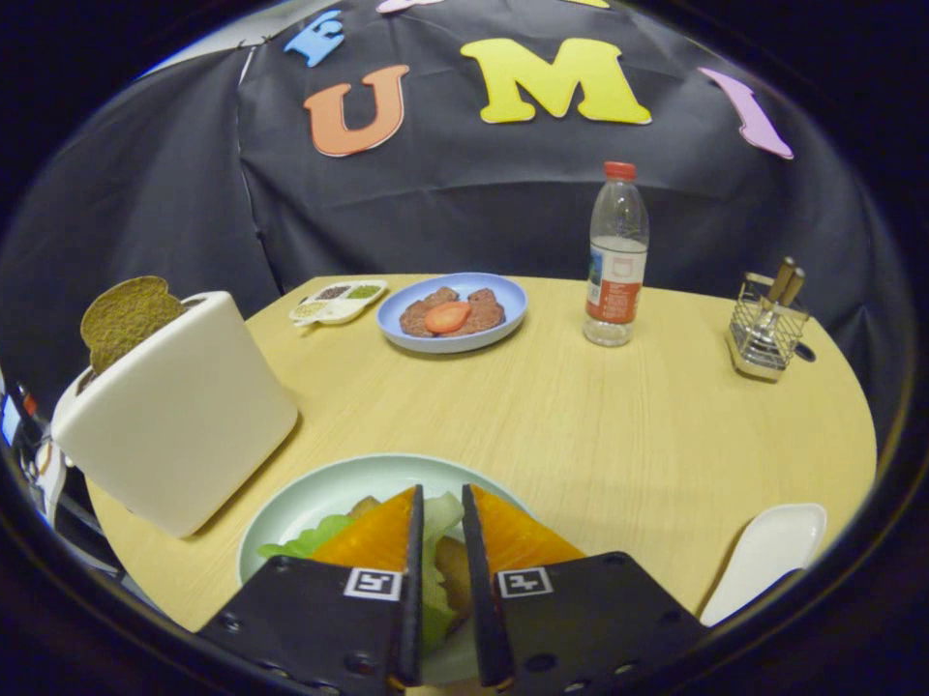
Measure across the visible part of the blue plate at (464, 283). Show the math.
True size ≈ 21.2 cm
Edges: (380, 328), (527, 299)
Size in the image = √((527 - 380)² + (328 - 299)²) = 150 px
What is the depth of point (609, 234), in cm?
26.5
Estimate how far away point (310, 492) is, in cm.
19.7
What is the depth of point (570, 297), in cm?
48.2
